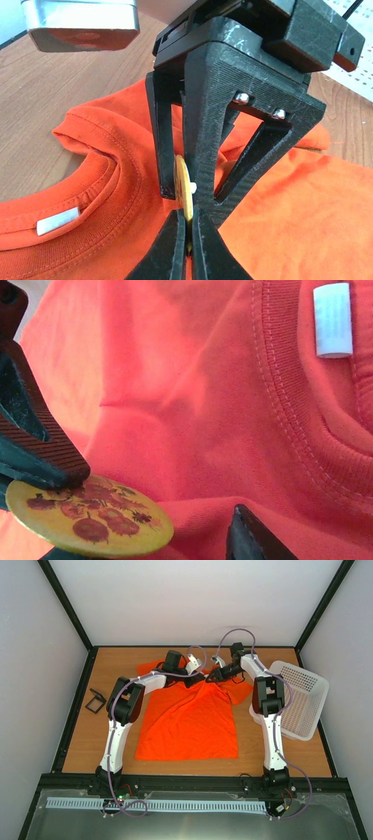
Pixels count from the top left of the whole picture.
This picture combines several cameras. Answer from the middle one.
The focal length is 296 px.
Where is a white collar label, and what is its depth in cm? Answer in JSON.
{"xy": [333, 319], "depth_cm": 10.4}
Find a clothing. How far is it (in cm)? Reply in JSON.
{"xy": [186, 370], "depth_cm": 15.4}
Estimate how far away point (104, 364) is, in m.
0.201
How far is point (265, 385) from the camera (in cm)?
12.2
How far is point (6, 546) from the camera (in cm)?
28.4
